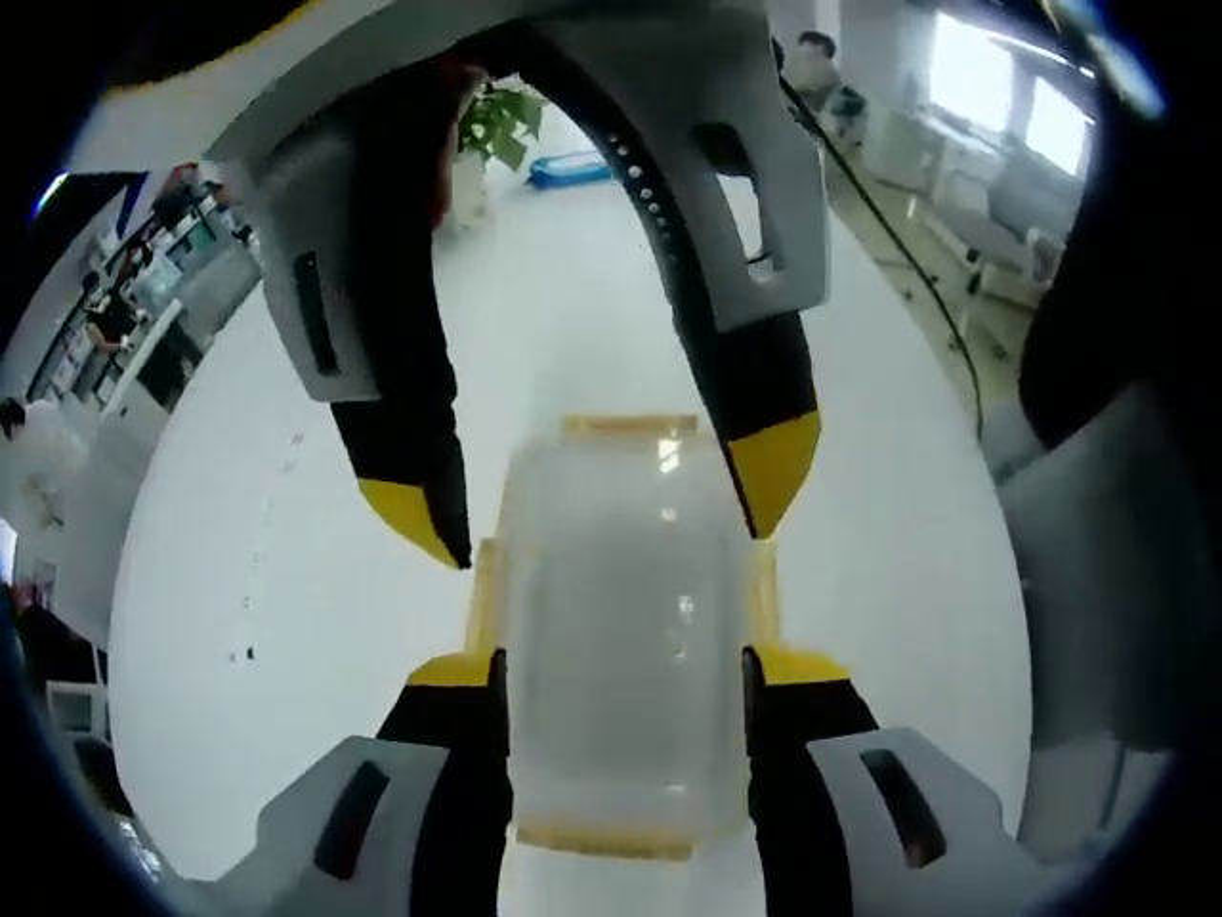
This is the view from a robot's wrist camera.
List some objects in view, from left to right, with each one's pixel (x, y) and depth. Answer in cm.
1. blue plastic object: [581, 167], 50.4 cm
2. clear plastic container: [625, 583], 21.5 cm

